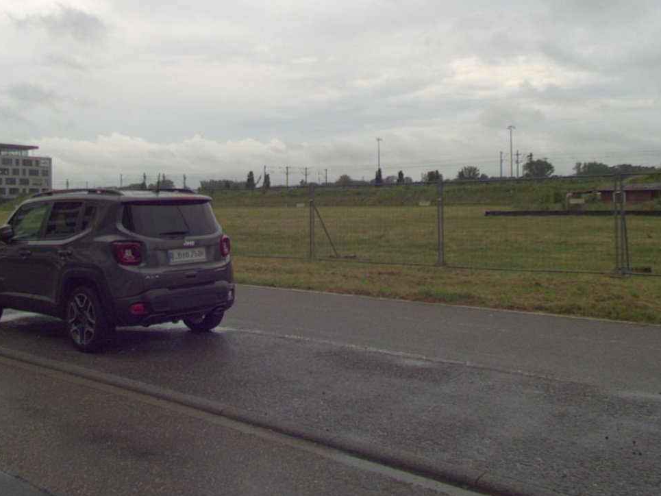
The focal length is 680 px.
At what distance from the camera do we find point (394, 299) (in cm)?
1023

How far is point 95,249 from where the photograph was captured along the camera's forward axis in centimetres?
682

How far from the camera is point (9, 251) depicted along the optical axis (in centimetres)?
785

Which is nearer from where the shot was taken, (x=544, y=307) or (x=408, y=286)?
(x=544, y=307)

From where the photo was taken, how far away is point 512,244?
2108 centimetres

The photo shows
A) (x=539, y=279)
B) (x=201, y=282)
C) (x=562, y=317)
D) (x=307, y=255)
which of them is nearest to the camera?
(x=201, y=282)

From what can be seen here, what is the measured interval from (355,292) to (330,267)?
13.2ft

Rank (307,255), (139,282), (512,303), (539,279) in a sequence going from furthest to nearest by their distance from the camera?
(307,255) > (539,279) > (512,303) > (139,282)

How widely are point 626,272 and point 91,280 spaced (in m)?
9.63

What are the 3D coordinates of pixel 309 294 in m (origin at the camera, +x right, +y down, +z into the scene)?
(-0.34, 0.71, 10.90)

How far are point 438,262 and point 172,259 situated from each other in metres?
10.1

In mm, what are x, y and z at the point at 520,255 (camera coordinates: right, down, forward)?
(4717, 170, 17694)

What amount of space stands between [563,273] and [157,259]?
876cm

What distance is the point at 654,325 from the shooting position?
8182 millimetres

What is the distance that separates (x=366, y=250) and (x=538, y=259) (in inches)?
239

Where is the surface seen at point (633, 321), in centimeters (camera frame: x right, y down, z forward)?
(349, 82, 836)

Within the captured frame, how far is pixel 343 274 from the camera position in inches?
536

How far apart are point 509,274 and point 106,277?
8.06m

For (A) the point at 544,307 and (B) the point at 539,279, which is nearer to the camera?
(A) the point at 544,307

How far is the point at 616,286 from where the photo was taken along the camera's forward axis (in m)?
10.4

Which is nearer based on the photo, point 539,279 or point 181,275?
point 181,275

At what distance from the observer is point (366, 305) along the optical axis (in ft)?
31.9

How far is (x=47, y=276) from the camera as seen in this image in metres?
7.38
